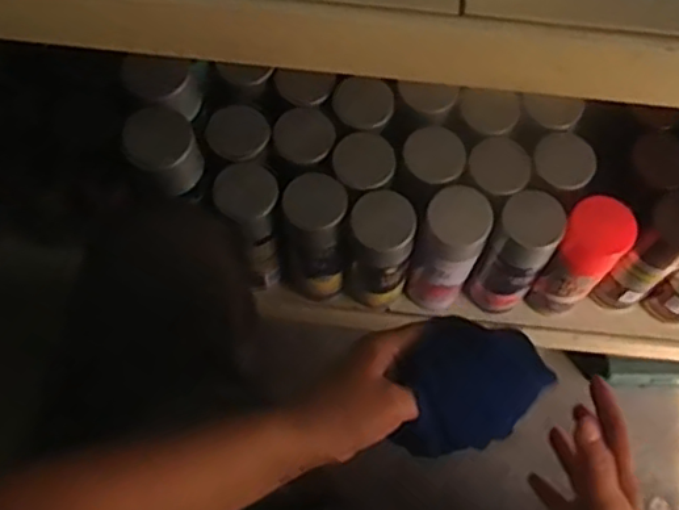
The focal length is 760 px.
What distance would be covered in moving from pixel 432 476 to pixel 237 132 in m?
0.512

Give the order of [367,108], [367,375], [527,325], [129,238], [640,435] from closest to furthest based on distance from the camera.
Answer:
[367,375]
[129,238]
[367,108]
[527,325]
[640,435]

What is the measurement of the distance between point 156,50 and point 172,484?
0.245 m

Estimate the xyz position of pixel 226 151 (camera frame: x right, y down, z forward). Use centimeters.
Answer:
(-10.9, -10.0, 74.2)

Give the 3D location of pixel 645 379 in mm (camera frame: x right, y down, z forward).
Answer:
(404, 164, 1000)

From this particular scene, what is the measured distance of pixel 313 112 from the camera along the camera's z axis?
771 millimetres

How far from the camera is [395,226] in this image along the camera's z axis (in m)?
0.711

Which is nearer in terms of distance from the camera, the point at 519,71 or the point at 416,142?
the point at 519,71

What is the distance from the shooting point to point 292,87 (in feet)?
2.550

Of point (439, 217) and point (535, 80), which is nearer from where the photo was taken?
point (535, 80)

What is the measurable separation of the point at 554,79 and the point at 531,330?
530mm

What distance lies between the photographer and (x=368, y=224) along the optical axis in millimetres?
711

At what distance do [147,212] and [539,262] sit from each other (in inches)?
14.98

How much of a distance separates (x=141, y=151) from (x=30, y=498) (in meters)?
0.331

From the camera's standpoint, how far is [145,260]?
67.5 cm

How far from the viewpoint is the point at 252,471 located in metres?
0.452

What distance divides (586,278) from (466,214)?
164 mm

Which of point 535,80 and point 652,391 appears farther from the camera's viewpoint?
point 652,391

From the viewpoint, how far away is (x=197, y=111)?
72.4cm

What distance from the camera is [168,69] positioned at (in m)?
0.673

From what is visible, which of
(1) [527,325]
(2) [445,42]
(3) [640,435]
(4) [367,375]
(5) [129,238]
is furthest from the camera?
(3) [640,435]

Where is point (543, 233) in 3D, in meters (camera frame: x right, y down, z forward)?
(0.191, -0.020, 0.713)

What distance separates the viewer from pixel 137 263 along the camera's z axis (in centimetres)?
67.4
